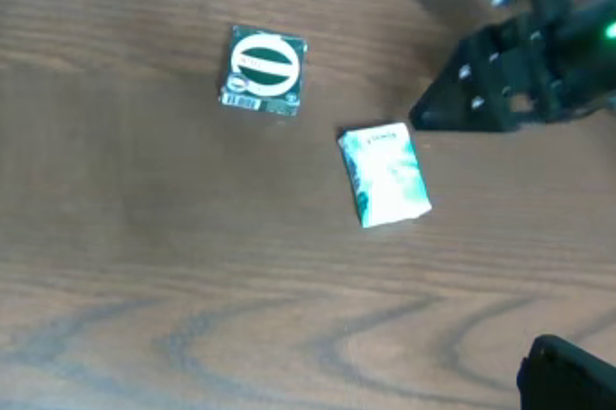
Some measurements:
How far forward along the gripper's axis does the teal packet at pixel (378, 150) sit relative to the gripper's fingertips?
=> Close to 35.7 cm.
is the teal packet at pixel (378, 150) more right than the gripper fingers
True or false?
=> True
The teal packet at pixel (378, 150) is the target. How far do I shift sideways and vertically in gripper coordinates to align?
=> Move the gripper 11.7 cm to the right and 12.6 cm down.
